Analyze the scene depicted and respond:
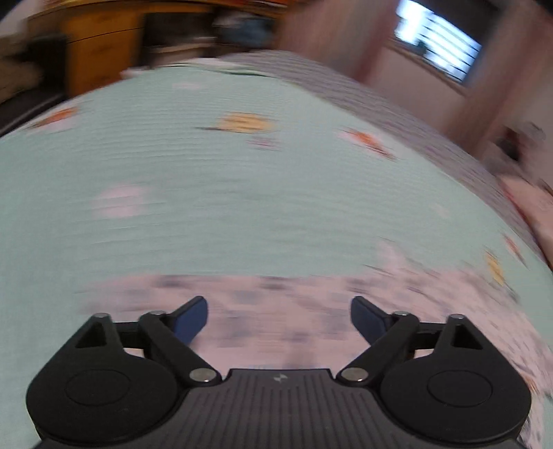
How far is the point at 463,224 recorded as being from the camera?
0.492 metres

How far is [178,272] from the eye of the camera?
0.677 ft

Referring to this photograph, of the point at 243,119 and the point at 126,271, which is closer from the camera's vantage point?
the point at 126,271

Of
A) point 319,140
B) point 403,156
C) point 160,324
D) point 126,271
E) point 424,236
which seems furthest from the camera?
point 403,156

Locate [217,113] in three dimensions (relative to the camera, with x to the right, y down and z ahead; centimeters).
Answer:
(-11.0, -21.8, 40.8)

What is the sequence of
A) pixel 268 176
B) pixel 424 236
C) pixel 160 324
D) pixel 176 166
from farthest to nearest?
pixel 424 236 > pixel 268 176 > pixel 176 166 > pixel 160 324

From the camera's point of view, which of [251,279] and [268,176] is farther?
[268,176]

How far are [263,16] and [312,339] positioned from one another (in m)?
2.122

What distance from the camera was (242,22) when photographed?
1425mm

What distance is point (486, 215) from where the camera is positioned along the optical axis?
63.4cm

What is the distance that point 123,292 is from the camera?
176 mm

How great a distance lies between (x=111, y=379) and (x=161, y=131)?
36.0cm

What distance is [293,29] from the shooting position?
5.164 ft

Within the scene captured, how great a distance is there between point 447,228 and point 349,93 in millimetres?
738

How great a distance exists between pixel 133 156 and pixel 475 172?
1.397 m

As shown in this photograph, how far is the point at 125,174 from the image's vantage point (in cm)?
25.3

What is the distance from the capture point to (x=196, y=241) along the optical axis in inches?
9.16

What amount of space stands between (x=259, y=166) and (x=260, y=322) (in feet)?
0.710

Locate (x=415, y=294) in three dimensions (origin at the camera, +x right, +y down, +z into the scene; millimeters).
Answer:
(168, 70, 284)

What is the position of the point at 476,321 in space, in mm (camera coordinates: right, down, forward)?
(295, 125, 290)

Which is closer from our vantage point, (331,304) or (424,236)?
(331,304)

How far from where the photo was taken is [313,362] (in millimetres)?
192

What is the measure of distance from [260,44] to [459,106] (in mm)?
1777
